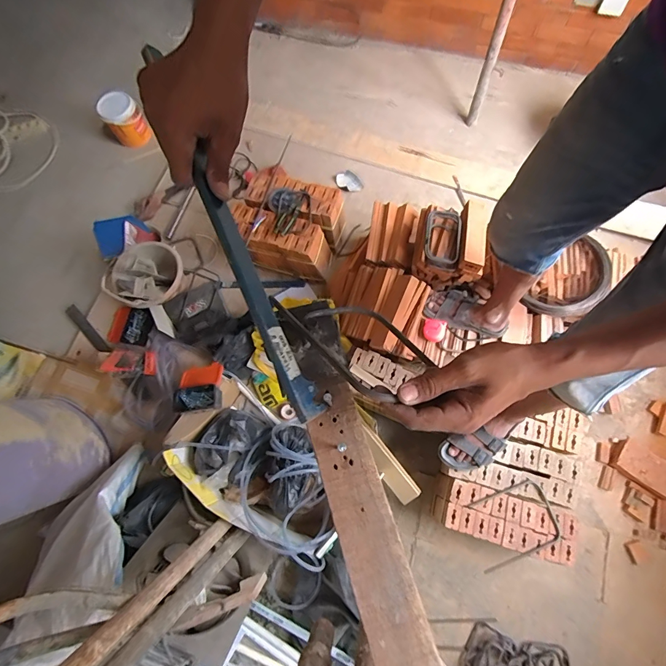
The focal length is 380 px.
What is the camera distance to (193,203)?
1679 mm

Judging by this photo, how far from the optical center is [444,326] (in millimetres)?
1149

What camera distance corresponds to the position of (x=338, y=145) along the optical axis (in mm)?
1698

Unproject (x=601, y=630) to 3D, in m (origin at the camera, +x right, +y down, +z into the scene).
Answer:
(0.798, 0.886, 1.056)

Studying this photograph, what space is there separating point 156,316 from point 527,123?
5.740ft

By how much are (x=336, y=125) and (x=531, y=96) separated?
0.877 metres

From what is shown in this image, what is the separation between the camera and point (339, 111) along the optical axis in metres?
1.806

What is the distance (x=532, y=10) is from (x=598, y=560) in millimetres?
2142

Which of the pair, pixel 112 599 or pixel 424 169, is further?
pixel 424 169

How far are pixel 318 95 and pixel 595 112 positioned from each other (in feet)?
5.446

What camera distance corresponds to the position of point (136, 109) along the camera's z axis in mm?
1745

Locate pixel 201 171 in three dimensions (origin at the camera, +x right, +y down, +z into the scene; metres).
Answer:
(-0.121, -0.150, 0.362)

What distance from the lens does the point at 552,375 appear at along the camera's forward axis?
0.993ft

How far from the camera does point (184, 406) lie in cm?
122.2

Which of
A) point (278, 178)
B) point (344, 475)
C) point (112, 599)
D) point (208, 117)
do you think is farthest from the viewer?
point (278, 178)

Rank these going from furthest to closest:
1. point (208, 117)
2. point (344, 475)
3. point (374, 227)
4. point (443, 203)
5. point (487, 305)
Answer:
point (443, 203) > point (374, 227) > point (487, 305) > point (344, 475) > point (208, 117)

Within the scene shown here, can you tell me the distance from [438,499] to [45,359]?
4.916 ft

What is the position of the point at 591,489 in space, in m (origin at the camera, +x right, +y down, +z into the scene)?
(0.844, 0.511, 1.175)

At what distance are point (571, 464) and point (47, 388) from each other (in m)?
1.770

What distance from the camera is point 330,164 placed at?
1.670 metres

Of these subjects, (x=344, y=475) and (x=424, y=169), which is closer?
(x=344, y=475)

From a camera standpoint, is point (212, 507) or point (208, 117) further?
point (212, 507)

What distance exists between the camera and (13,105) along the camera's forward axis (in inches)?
80.41
